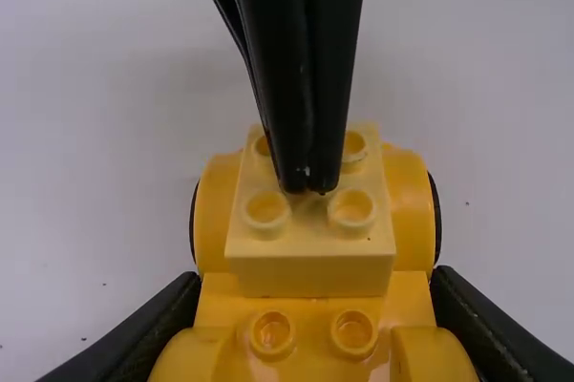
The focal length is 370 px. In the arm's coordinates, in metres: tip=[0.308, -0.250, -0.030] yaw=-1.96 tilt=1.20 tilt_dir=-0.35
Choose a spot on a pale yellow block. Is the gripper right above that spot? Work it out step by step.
Pale yellow block: at (310, 258)
Going straight down, the gripper lands at: (315, 291)
Error right in the image: about 0.002 m
Error up in the image: about -0.004 m
Image right, in the arm's axes = (cos(yaw), sin(yaw)) = (cos(-1.96), sin(-1.96)) = (-0.379, -0.925)
Image up, in the arm's axes = (-sin(yaw), cos(yaw)) = (0.925, -0.379)
Move = error right * image right + error up * image up = 0.002 * (-0.379, -0.925) + (-0.004) * (0.925, -0.379) = (-0.004, 0.000) m
Target = tip + move = (0.308, -0.250) + (-0.004, 0.000) = (0.304, -0.250) m
Distance to move = sqrt((-0.004)^2 + 0.000^2) = 0.004 m
Lined up (within 0.02 m)? 0.004 < 0.02, so yes
